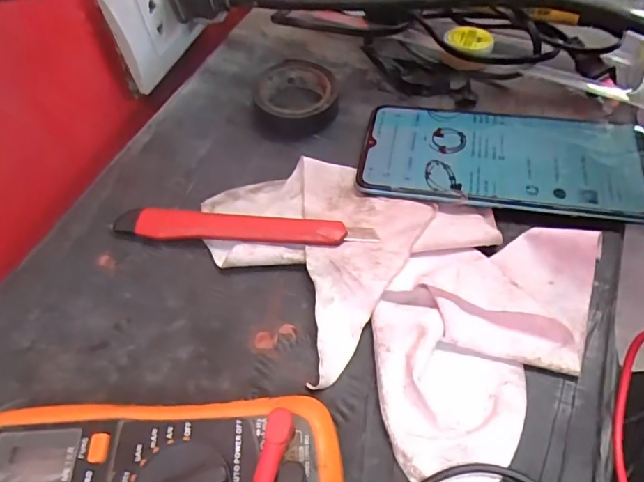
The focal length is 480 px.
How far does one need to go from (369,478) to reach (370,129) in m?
0.193

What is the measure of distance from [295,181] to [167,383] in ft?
0.429

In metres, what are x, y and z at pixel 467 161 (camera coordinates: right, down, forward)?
(0.084, -0.046, 0.280)

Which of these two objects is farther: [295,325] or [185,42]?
[185,42]

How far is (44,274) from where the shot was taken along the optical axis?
0.259 metres

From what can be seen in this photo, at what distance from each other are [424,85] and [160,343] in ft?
0.749

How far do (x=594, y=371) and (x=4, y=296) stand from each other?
0.290 metres

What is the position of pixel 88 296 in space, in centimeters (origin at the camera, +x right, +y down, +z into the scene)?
(-12.2, 2.9, 25.2)

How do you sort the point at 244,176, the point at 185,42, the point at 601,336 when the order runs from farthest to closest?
the point at 185,42 → the point at 244,176 → the point at 601,336

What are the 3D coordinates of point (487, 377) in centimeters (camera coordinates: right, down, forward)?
(7.4, 6.1, 21.7)

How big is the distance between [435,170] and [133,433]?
0.201 meters

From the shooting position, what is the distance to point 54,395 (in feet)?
0.739

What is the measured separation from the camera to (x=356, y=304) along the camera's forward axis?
23.8cm

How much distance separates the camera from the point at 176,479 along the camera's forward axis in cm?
17.6

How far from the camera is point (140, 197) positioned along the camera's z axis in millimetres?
283

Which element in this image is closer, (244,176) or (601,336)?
(601,336)

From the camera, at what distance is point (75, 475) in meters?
0.178

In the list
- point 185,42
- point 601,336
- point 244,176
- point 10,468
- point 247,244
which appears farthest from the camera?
point 185,42

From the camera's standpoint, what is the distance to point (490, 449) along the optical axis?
19.9cm

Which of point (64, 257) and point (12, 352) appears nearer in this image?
point (12, 352)

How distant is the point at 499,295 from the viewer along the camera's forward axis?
0.750ft

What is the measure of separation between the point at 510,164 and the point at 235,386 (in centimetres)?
19.3

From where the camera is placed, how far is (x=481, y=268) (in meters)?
0.240
